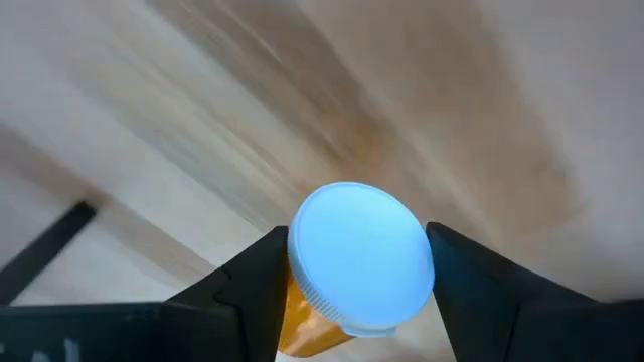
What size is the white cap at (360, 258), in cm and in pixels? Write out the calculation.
Actual size ≈ 4.3 cm
Endpoints: (304, 202), (415, 313)
Size in pixels = sqrt((415 - 304)^2 + (313 - 202)^2) = 157 px
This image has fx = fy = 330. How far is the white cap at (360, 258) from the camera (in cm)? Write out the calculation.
Distance = focal length * actual size / size in pixels = 330 * 4.3 / 157 = 9.0 cm
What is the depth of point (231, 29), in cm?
11.2
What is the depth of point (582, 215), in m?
0.144
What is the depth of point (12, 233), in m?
0.189
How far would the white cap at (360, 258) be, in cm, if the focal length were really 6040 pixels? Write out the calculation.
Distance = focal length * actual size / size in pixels = 6040 * 4.3 / 157 = 165.4 cm
